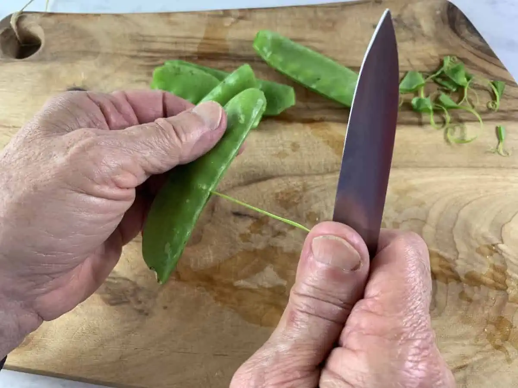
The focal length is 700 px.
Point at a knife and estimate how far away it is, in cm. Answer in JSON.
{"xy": [370, 137], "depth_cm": 24.4}
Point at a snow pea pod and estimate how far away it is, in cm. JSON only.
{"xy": [194, 187], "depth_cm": 27.7}
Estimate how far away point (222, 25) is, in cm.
34.1
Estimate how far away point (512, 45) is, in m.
0.364
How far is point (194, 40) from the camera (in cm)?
34.0
